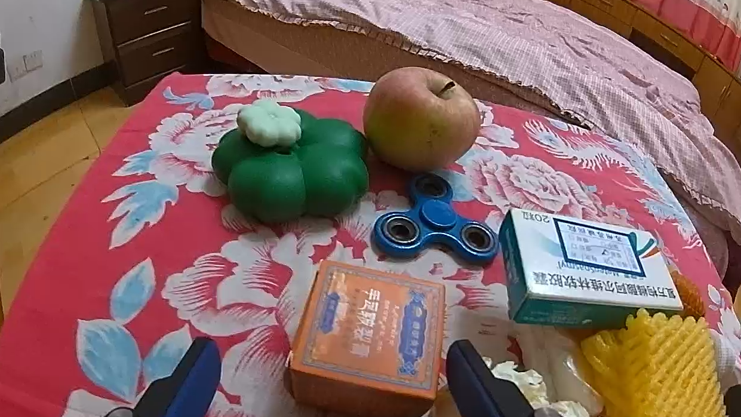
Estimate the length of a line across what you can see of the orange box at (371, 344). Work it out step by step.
Actual size ≈ 4.8 cm
Edge pixels: (297, 328), (442, 360)
Apparent size = √((442 − 297)² + (360 − 328)²) = 148 px
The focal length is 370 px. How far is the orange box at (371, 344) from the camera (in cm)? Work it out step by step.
Depth = focal length × actual size ÷ apparent size = 370 × 4.8 ÷ 148 = 12.0 cm
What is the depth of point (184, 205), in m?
0.206
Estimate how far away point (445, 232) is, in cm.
19.6
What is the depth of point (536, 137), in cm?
29.5
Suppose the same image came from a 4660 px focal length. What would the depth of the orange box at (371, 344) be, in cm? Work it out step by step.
Depth = focal length × actual size ÷ apparent size = 4660 × 4.8 ÷ 148 = 151.1 cm
